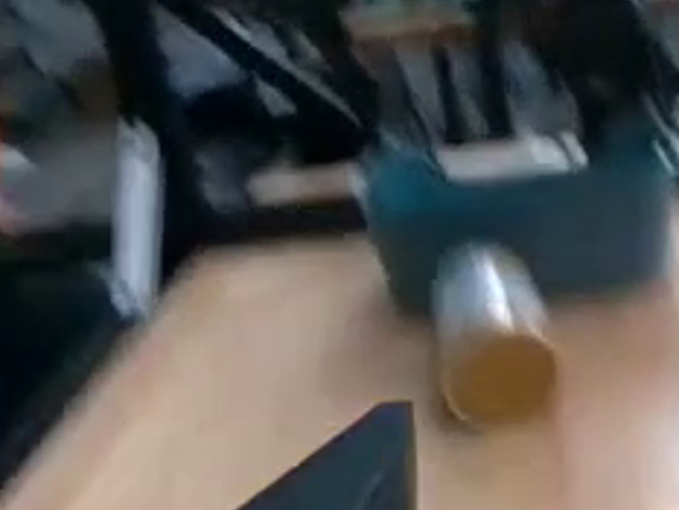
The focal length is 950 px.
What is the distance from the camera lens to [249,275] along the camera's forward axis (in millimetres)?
742

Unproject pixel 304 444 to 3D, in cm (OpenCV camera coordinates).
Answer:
(-1.7, 9.8, 49.2)

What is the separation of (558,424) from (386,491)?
1.287 feet

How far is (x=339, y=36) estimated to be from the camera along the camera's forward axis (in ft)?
1.40

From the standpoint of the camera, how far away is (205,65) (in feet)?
2.50

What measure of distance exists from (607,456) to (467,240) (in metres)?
0.19

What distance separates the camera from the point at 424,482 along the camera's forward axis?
436mm

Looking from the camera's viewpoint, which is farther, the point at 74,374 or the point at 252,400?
the point at 74,374

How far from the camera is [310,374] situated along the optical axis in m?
0.56

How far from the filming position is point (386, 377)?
54.0 cm

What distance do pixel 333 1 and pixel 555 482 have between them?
233mm

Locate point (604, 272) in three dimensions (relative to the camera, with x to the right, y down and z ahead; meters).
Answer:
(0.167, 0.011, 0.578)

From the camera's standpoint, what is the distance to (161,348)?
646 millimetres

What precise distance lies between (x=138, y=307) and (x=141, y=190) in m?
0.10

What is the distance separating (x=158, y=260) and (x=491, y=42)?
41.9 cm

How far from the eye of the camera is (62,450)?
1.782 ft

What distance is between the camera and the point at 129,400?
583 millimetres

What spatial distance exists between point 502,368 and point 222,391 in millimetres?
189

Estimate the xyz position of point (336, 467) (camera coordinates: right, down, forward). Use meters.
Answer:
(0.000, 0.019, 0.086)
